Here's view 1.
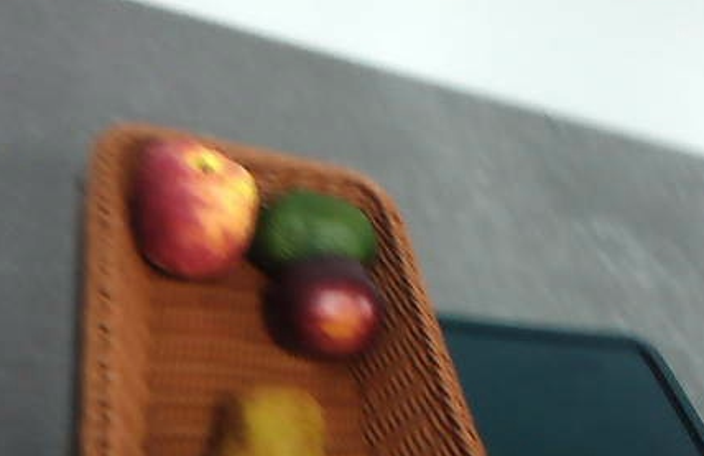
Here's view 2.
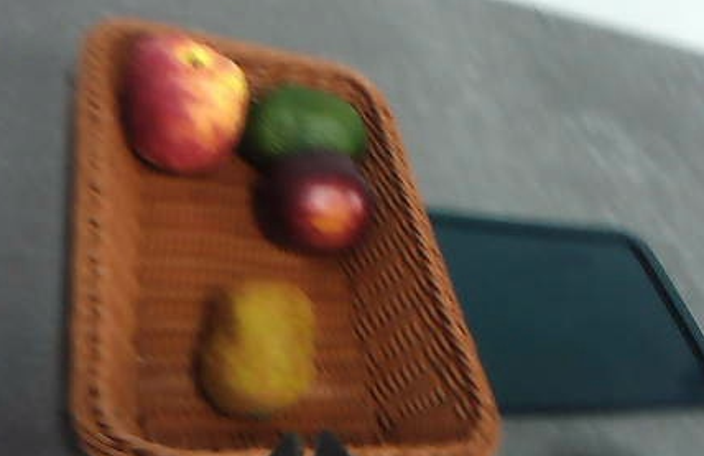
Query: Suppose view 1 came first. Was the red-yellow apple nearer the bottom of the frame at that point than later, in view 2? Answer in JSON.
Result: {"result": "yes"}
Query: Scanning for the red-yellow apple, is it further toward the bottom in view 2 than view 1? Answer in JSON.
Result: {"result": "no"}
